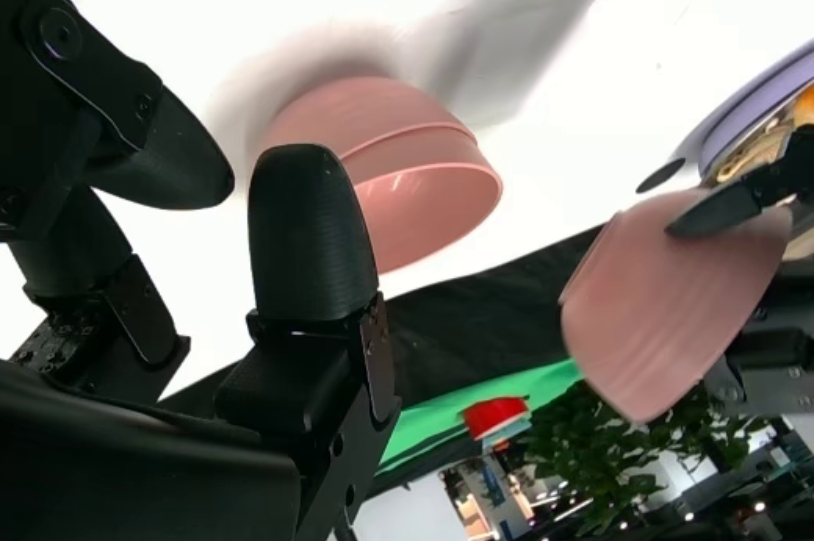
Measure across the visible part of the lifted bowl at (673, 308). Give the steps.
True size ≈ 7.9 cm
Opposite edges: (595, 239), (737, 333)
Apparent size = sqrt((737 - 595)^2 + (333 - 239)^2) = 170 px
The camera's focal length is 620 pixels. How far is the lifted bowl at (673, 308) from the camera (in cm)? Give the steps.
Distance from the camera = focal length * true size / apparent size = 620 * 7.9 / 170 = 28.8 cm
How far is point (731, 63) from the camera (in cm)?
51.3
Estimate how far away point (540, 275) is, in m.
0.96
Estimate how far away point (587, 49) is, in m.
0.39
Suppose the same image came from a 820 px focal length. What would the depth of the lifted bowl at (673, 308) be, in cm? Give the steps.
Distance from the camera = focal length * true size / apparent size = 820 * 7.9 / 170 = 38.1 cm
